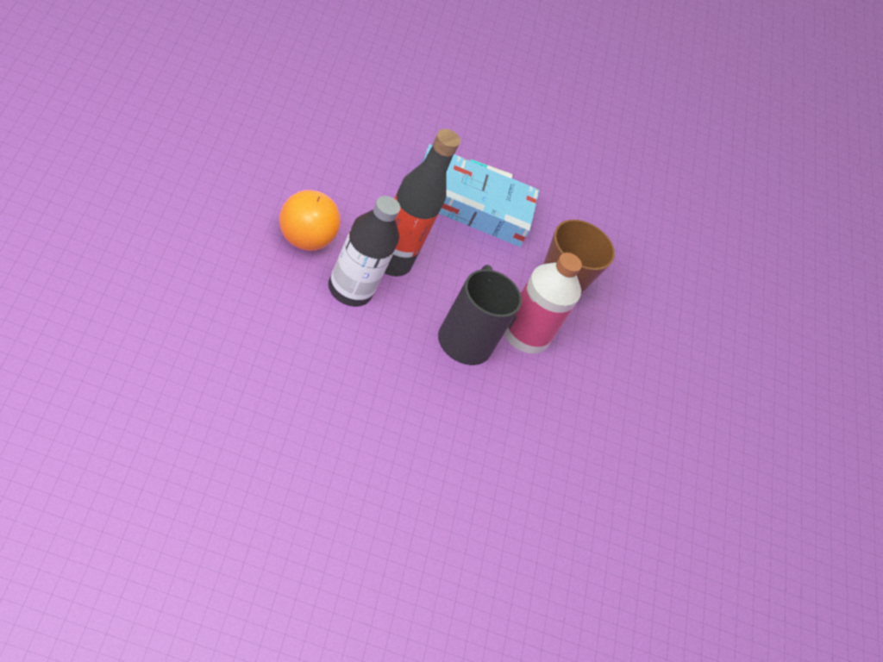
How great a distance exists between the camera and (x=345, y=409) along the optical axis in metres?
1.661

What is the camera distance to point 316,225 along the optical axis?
1.748m

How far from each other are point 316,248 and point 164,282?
203 millimetres

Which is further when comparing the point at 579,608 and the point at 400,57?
the point at 400,57

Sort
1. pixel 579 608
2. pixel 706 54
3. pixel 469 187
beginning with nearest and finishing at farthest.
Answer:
1. pixel 579 608
2. pixel 469 187
3. pixel 706 54

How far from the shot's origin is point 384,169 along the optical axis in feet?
6.380

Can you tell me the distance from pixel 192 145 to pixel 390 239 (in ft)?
1.127

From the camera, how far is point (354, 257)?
1703 mm

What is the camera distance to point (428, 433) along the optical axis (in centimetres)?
168.3

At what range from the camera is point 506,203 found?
1.930m

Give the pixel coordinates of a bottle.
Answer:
(545, 304)

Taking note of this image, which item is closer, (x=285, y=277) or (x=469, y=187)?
(x=285, y=277)

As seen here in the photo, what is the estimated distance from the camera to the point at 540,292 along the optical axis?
1.745 m

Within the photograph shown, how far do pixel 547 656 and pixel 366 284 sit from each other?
511 millimetres

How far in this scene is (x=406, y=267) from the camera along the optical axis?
181.7 centimetres

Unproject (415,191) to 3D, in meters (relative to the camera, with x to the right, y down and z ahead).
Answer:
(-0.033, -0.173, 1.716)

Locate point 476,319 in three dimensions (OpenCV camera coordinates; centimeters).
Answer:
(4.3, -1.4, 170.7)

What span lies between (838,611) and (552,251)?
0.591 meters
